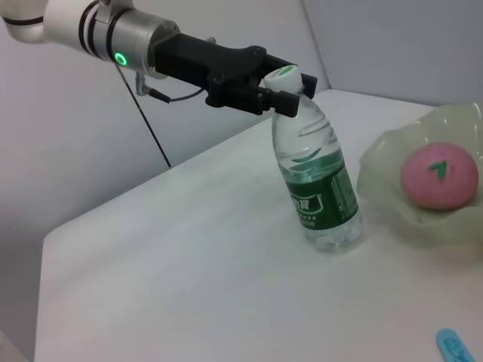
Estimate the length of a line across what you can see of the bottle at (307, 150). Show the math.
Actual span ~ 17.8 cm
Opposite edges: (280, 69), (340, 248)
Apparent span = sqrt((340 - 280)**2 + (248 - 69)**2) = 189 px
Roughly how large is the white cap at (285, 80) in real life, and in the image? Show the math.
Actual span ~ 3.1 cm
Opposite edges: (266, 85), (301, 76)
Apparent span = sqrt((301 - 266)**2 + (85 - 76)**2) = 36 px
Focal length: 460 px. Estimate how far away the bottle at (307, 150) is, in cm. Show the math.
Depth = focal length * actual span / apparent span = 460 * 17.8 / 189 = 43.3 cm
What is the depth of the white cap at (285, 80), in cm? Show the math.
Depth = focal length * actual span / apparent span = 460 * 3.1 / 36 = 39.6 cm
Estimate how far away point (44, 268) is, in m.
0.665
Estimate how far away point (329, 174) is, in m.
0.408
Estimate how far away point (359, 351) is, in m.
0.339
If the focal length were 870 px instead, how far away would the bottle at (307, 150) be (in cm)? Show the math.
Depth = focal length * actual span / apparent span = 870 * 17.8 / 189 = 81.9 cm
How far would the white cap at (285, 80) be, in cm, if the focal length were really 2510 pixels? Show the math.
Depth = focal length * actual span / apparent span = 2510 * 3.1 / 36 = 216.1 cm
